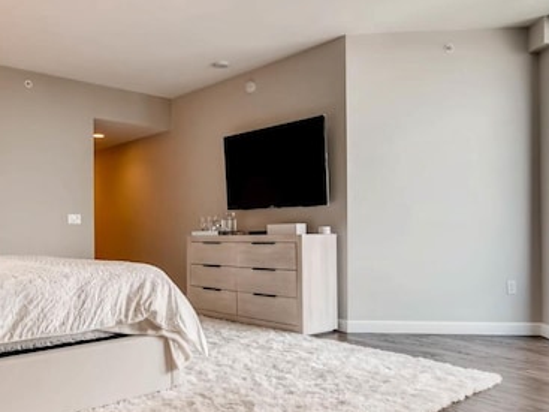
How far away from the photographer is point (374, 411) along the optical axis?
2.48 metres

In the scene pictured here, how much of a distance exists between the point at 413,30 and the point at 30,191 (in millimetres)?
4074

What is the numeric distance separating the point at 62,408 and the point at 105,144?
560cm

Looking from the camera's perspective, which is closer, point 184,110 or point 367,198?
point 367,198

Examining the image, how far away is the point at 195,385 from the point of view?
110 inches

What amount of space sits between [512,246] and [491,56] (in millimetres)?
1663

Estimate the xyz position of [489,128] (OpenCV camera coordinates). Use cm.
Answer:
(185, -67, 457)

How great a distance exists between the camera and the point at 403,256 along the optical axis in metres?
4.58

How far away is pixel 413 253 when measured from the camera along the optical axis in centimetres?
458

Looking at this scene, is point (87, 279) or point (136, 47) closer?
point (87, 279)

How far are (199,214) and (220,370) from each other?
3.14 meters

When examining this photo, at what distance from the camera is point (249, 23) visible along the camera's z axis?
4.27 m

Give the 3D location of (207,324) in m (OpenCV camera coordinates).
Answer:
(-0.65, 1.12, 4.63)

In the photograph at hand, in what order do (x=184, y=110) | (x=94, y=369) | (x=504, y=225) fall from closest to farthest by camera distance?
1. (x=94, y=369)
2. (x=504, y=225)
3. (x=184, y=110)

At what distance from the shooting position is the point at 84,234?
551cm

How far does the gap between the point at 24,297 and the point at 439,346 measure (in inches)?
122

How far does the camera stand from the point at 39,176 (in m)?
5.16

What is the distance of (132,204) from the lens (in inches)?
276

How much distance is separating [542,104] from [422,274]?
1767 millimetres

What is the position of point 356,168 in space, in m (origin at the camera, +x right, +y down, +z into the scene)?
(0.73, -0.33, 4.64)

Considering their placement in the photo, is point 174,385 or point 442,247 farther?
point 442,247

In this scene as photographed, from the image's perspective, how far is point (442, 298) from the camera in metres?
4.53

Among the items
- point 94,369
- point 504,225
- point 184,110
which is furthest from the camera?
point 184,110
